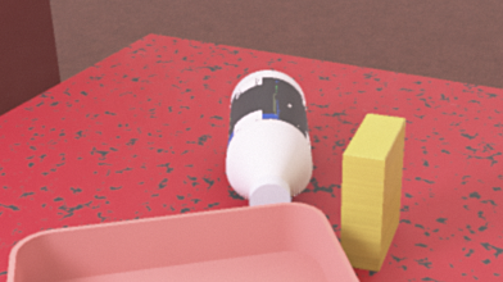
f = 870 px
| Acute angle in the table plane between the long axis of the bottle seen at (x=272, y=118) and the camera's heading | 1° |
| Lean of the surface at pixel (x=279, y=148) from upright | 55° |
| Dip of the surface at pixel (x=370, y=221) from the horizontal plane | 90° |
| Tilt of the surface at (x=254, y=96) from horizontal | 20° |
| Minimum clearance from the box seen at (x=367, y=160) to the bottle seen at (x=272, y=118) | 4.3 centimetres |
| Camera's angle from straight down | 64° |
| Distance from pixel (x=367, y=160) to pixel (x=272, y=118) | 13.0 centimetres |
